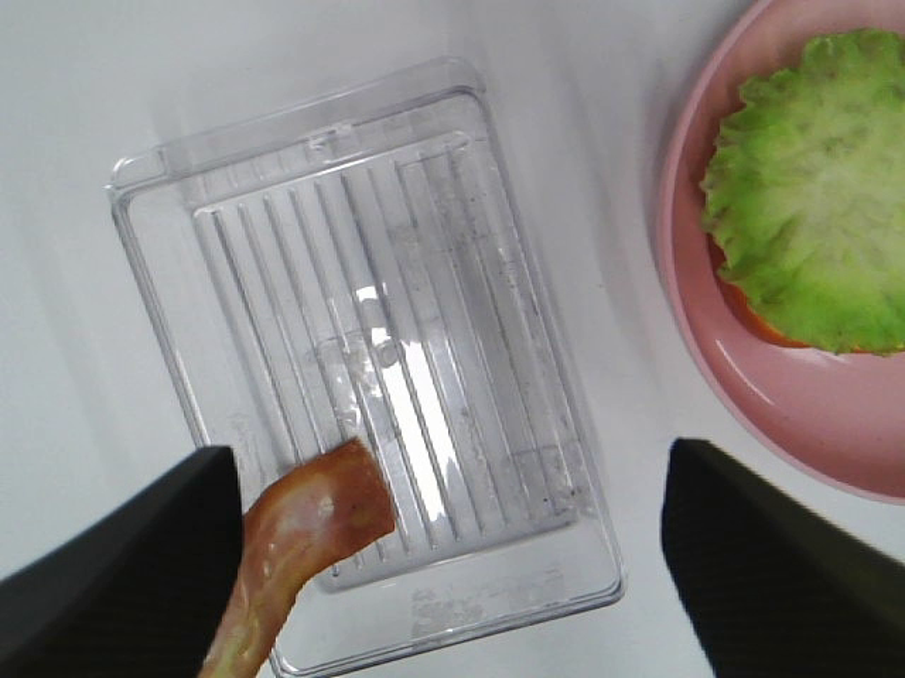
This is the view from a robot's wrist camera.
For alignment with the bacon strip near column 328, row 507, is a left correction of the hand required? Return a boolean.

True

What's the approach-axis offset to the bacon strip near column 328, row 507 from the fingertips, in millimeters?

143 mm

